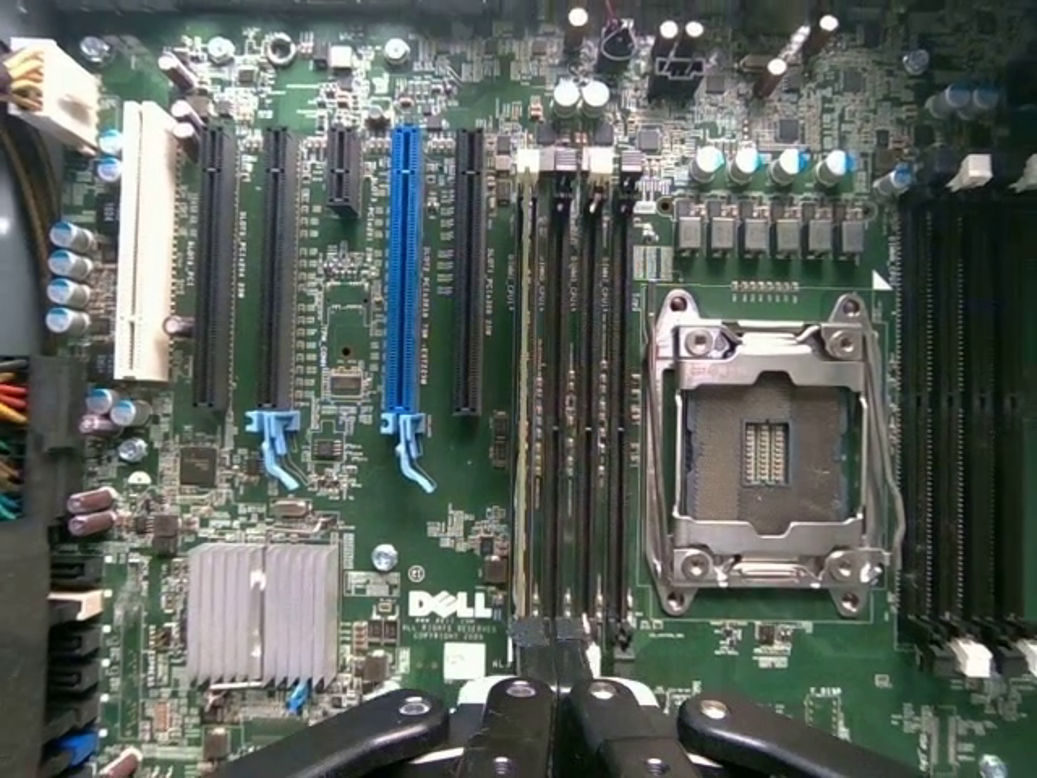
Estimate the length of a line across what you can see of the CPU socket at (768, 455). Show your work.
Real size ≈ 8.4 cm
Opposite edges: (766, 587), (771, 321)
Apparent size = √((771 − 766)² + (587 − 321)²) = 266 px
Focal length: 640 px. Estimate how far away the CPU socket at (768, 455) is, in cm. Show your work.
Distance = focal length × real size / apparent size = 640 × 8.4 / 266 = 20.2 cm
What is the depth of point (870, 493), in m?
0.20
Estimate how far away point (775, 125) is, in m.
0.21
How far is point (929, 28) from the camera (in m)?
0.21
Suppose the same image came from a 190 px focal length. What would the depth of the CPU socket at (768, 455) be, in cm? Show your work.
Distance = focal length × real size / apparent size = 190 × 8.4 / 266 = 6.0 cm
